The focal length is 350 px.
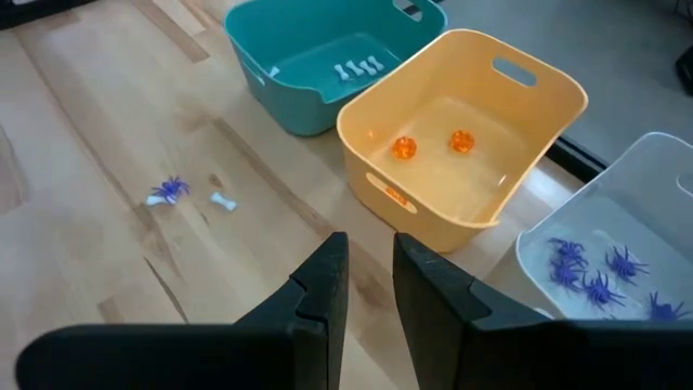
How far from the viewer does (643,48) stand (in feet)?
6.353

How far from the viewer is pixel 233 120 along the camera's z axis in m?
0.371

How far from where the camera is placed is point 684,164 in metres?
0.278

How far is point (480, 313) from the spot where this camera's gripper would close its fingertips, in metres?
0.050

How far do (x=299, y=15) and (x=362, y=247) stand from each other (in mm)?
276

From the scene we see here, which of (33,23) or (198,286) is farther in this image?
(33,23)

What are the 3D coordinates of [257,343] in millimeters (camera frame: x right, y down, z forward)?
(-8, 15, 34)

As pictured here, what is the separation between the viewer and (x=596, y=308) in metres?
0.276

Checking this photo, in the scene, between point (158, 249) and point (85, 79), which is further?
point (85, 79)

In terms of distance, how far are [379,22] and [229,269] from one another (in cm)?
34.3

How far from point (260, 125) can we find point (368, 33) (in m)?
0.197

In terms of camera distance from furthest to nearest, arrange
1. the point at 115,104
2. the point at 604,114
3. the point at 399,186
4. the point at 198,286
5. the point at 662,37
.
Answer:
the point at 662,37
the point at 604,114
the point at 115,104
the point at 198,286
the point at 399,186

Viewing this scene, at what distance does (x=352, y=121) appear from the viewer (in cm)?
28.9

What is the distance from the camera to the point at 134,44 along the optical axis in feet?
1.425

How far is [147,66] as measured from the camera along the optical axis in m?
0.413

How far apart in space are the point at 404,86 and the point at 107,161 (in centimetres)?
29.2

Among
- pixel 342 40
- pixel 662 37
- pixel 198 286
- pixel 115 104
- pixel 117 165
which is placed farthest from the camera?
pixel 662 37

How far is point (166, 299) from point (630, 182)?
40.6 centimetres

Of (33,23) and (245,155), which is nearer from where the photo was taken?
(245,155)

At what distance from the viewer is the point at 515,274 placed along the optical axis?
219 mm

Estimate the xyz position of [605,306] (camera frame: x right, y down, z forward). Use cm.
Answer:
(20.9, 9.0, 27.7)

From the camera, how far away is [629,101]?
169.4cm

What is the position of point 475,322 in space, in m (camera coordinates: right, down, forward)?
(0.022, 0.022, 0.059)

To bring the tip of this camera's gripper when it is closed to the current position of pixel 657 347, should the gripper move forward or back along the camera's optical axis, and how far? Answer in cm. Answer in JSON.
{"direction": "back", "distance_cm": 7.4}

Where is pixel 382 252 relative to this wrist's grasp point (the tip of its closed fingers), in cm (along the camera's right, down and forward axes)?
(2.2, 3.2, 18.9)

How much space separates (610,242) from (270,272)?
0.973 feet

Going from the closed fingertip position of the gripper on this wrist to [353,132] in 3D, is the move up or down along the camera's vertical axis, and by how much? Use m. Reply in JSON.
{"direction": "up", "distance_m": 0.069}
